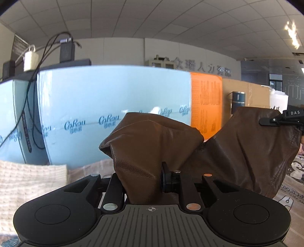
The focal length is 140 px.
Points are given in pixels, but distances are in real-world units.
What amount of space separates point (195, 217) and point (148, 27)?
386.3 centimetres

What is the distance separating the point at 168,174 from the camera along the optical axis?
101 mm

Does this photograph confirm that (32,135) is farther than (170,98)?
No

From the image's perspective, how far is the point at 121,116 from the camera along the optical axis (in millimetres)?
355

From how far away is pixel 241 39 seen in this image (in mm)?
2802

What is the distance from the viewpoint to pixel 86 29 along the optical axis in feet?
8.215

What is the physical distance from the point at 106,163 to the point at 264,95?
86.4 centimetres

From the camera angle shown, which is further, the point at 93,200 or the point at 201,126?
the point at 201,126

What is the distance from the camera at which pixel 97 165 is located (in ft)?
1.062

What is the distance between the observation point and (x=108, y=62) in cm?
345.4

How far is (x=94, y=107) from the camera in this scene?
1.029 feet

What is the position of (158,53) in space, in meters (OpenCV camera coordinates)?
(0.166, -2.327, 3.805)

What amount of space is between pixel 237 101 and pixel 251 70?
631.6cm

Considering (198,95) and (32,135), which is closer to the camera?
(32,135)

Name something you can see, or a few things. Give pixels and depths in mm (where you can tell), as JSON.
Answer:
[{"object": "dark blue flask", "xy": [238, 101], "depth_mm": 516}, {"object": "brown leather garment", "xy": [152, 144]}, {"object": "cardboard box", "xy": [247, 91], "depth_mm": 596}, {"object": "orange box", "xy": [206, 102], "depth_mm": 559}, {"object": "blue box", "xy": [114, 98], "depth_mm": 336}, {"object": "cream knit cloth", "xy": [28, 182]}]

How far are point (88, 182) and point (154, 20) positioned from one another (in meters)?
3.509

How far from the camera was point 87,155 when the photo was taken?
1.061ft

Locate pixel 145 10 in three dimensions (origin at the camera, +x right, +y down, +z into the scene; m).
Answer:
(-0.138, -2.370, 2.055)
